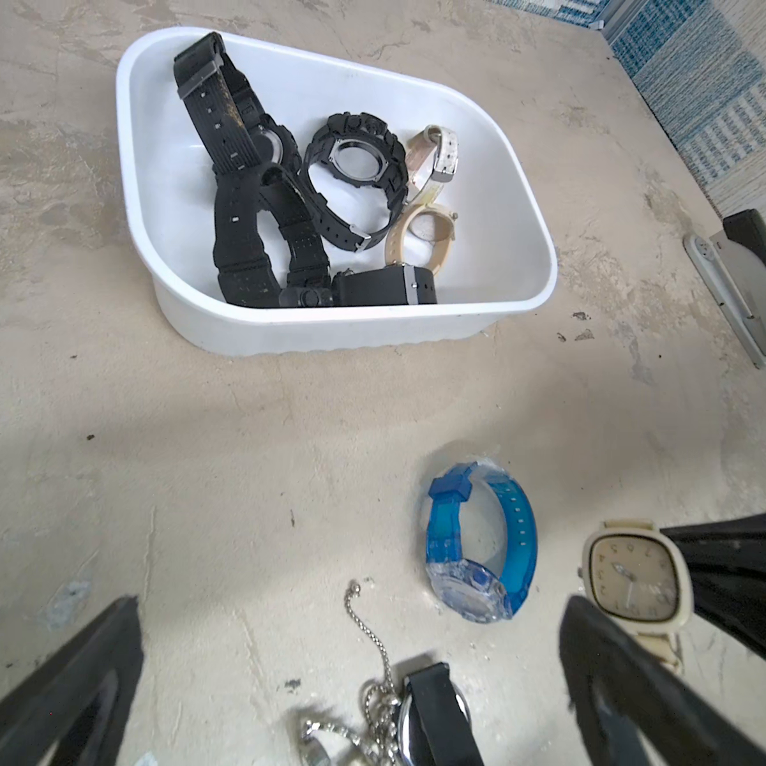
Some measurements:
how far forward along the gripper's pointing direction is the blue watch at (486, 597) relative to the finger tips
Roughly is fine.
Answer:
about 7 cm
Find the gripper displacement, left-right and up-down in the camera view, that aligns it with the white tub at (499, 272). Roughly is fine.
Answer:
right: 10 cm / up: 1 cm
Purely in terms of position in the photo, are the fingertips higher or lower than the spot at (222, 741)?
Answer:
higher
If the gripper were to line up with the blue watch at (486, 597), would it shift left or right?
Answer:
right
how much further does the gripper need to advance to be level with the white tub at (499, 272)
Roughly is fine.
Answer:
about 24 cm
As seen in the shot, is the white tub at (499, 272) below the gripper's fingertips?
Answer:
no
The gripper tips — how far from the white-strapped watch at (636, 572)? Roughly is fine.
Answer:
about 13 cm
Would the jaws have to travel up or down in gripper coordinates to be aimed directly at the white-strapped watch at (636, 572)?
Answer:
down
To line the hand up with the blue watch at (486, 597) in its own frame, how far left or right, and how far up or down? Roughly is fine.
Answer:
right: 6 cm / down: 9 cm
